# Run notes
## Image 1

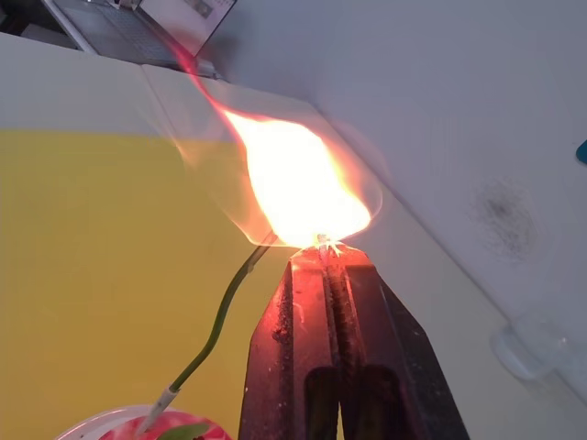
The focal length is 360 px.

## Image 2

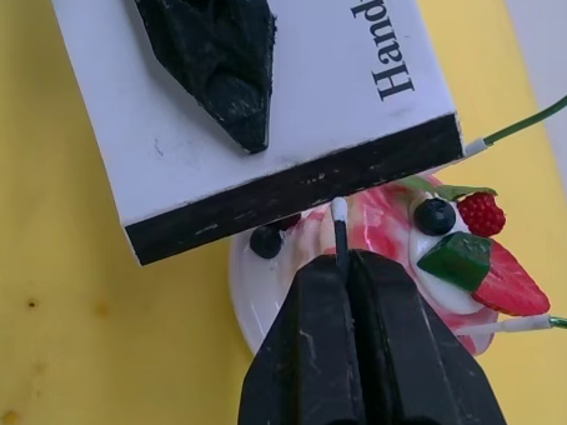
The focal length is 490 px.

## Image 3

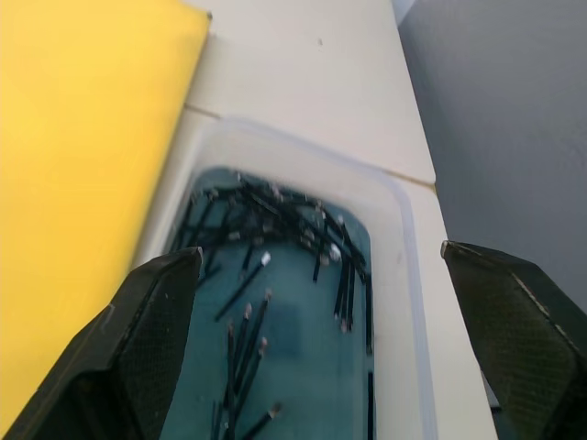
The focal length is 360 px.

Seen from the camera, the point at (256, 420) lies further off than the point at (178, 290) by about 0.105 meters.
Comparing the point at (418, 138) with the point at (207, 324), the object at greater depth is the point at (418, 138).
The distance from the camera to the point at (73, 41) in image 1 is 0.749 meters.
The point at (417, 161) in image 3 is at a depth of 0.360 meters.
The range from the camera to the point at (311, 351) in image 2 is 0.067 meters.
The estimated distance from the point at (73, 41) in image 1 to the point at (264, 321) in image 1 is 0.911 meters.
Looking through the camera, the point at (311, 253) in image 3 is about 0.256 meters away.
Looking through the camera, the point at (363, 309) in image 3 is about 0.252 meters away.
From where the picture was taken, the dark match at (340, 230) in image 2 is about 0.110 meters away.
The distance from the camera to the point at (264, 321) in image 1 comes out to 0.070 meters.
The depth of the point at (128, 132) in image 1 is 0.407 meters.
